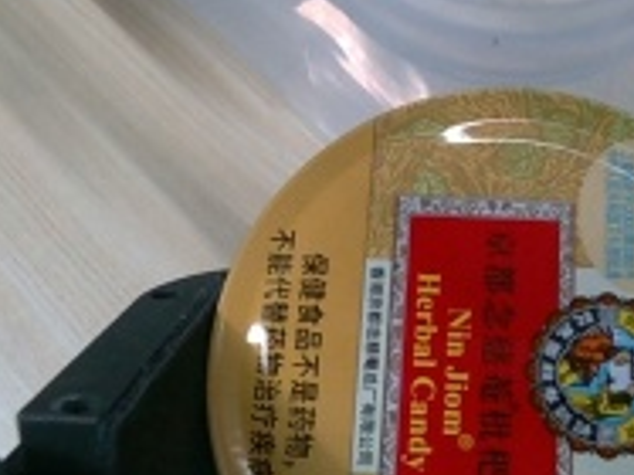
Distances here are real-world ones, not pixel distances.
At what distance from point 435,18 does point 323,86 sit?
0.044 m

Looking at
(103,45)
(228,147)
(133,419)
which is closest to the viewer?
(133,419)

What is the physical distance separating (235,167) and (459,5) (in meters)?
0.091

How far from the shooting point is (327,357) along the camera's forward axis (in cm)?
7.4

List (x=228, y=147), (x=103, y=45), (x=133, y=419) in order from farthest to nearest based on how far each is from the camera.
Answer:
1. (x=103, y=45)
2. (x=228, y=147)
3. (x=133, y=419)

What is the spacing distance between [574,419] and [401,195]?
0.029m

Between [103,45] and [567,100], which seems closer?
[567,100]

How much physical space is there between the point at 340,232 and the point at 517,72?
17.0 centimetres

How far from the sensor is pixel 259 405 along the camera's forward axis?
7.5 centimetres

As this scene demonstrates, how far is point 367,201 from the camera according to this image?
0.078 metres

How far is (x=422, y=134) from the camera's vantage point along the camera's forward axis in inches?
3.11

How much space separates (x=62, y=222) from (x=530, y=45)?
0.502 feet

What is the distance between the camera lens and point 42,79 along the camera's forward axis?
0.251 m

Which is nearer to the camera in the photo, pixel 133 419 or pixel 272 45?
pixel 133 419

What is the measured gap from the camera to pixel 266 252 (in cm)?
7.9

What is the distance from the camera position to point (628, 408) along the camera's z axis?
6.8 cm

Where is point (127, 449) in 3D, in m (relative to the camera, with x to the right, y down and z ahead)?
(-0.016, 0.018, 0.066)

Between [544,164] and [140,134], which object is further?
[140,134]

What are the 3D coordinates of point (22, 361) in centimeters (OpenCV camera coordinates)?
(-8.0, 3.4, 21.5)

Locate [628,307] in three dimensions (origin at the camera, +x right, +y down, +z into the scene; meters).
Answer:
(0.031, 0.007, 0.070)

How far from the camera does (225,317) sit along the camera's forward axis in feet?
0.256

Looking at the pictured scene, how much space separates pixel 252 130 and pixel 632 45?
0.123 metres

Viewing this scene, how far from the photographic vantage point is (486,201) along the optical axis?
0.248 ft
